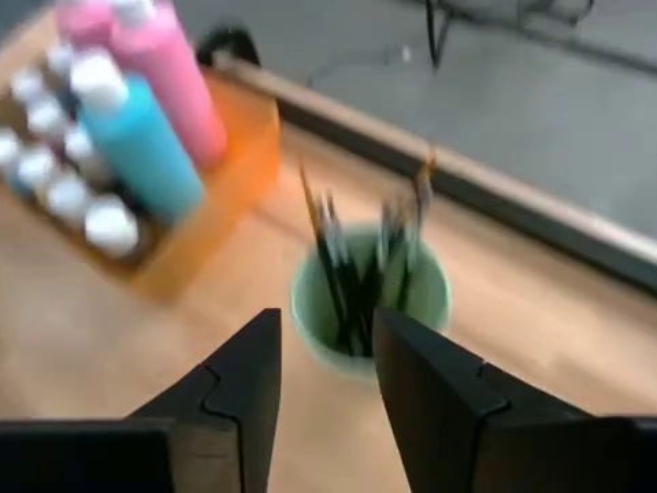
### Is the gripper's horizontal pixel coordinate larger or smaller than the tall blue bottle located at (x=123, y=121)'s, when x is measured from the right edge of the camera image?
smaller

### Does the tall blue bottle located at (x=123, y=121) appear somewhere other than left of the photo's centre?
no

